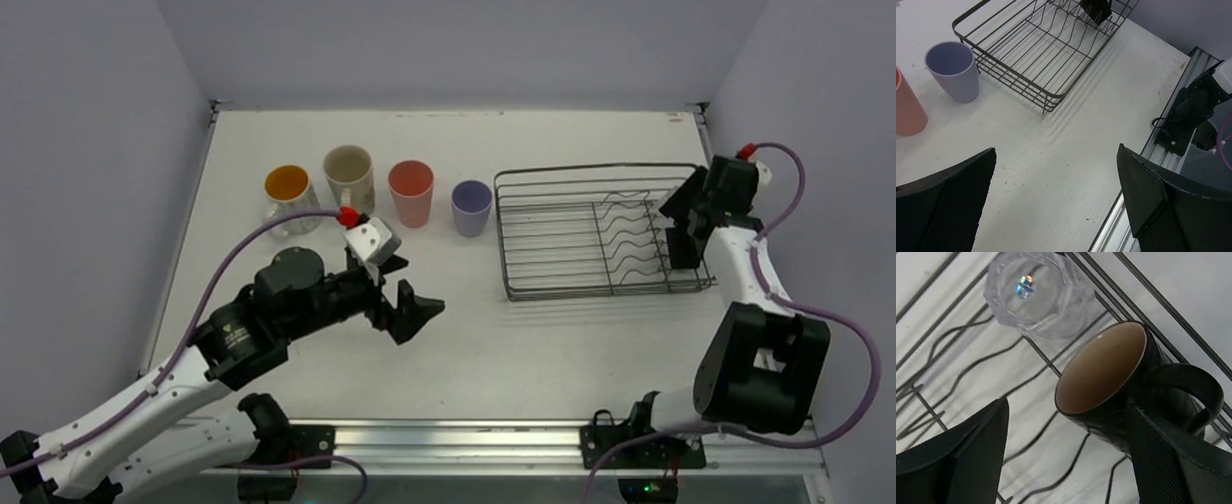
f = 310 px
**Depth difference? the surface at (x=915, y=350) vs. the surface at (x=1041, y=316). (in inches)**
Roughly 4.7 inches

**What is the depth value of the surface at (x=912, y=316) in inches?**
Roughly 11.5 inches

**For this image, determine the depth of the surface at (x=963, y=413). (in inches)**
Roughly 11.4 inches

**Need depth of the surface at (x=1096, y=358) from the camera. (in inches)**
Roughly 7.1 inches

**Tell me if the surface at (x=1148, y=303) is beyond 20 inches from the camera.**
No

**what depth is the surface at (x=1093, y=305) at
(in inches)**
Roughly 9.8 inches

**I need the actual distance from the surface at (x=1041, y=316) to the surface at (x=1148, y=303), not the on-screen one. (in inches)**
Roughly 4.1 inches

